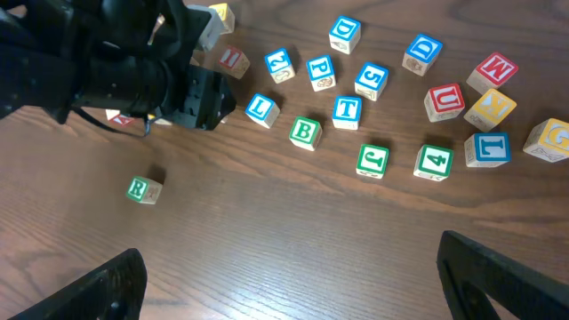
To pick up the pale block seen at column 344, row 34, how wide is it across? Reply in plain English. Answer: In reality, the pale block seen at column 344, row 34 is 3.8 centimetres wide.
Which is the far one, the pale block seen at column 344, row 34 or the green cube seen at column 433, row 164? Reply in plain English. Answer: When the pale block seen at column 344, row 34 and the green cube seen at column 433, row 164 are compared by camera distance, the farther is the pale block.
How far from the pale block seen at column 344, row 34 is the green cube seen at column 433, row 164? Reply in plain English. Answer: The distance of the green cube seen at column 433, row 164 from the pale block seen at column 344, row 34 is about 19.0 centimetres.
